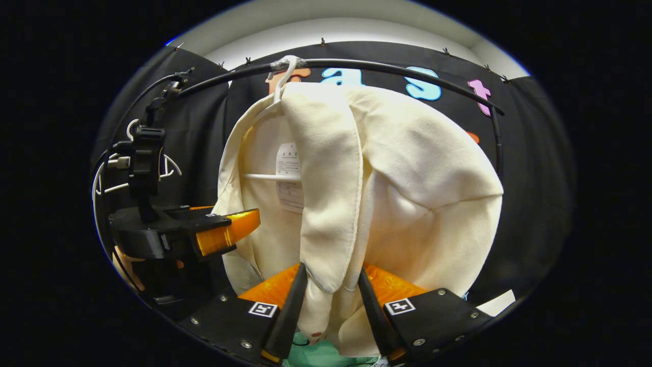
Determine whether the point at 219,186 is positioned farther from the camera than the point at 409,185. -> Yes.
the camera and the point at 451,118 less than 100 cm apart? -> Yes.
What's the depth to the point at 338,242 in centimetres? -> 10.2 cm.
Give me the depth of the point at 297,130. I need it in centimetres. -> 11.1 cm.
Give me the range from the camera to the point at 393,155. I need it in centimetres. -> 9.1 cm.
